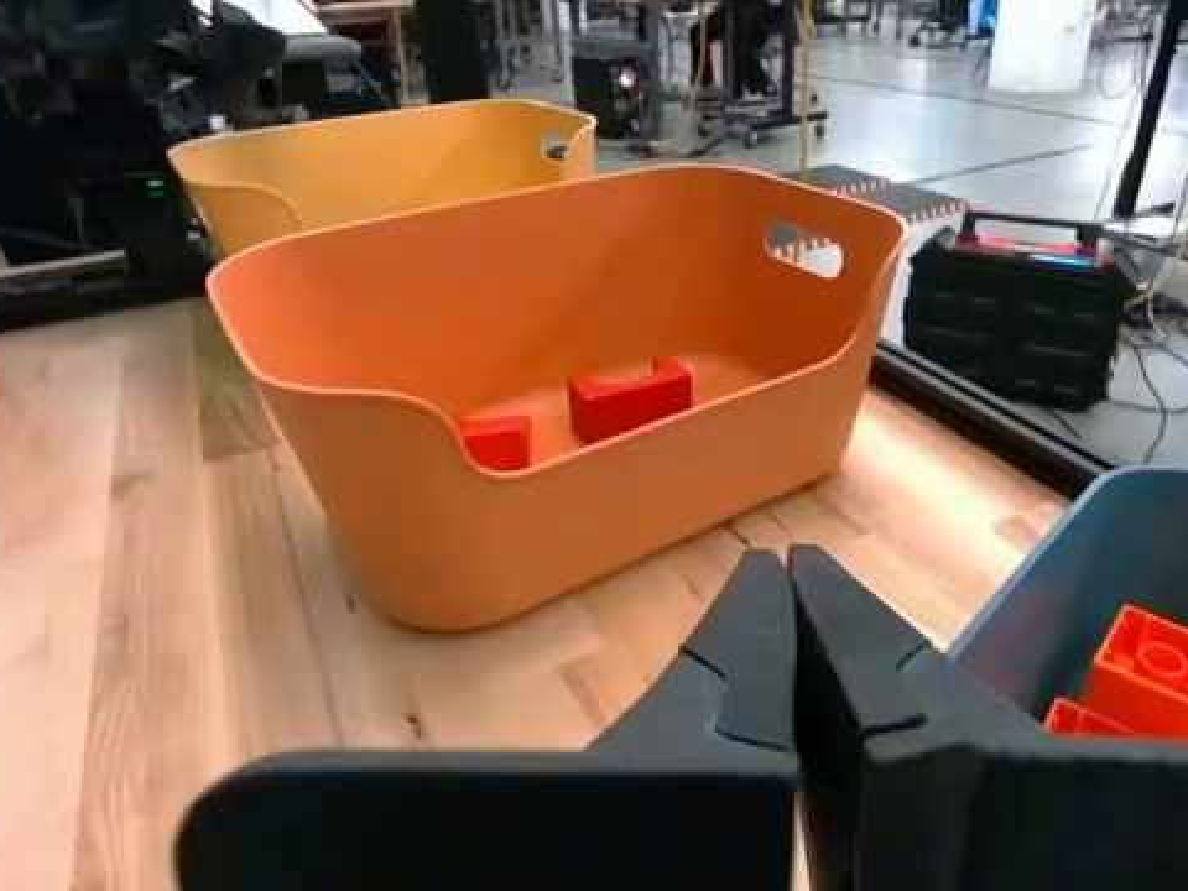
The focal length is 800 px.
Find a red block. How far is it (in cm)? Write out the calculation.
Location: (619, 407)
Opposite edges: (569, 414), (692, 383)
Size in pixels = √((692 - 569)² + (414 - 383)²) = 127 px
Real size ≈ 6.7 cm
Depth = focal length × real size / size in pixels = 800 × 6.7 / 127 = 42.2 cm
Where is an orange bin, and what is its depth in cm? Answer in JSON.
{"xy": [417, 320], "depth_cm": 40.8}
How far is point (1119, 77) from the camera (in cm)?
521.2
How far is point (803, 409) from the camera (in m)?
0.346
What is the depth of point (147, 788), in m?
0.257
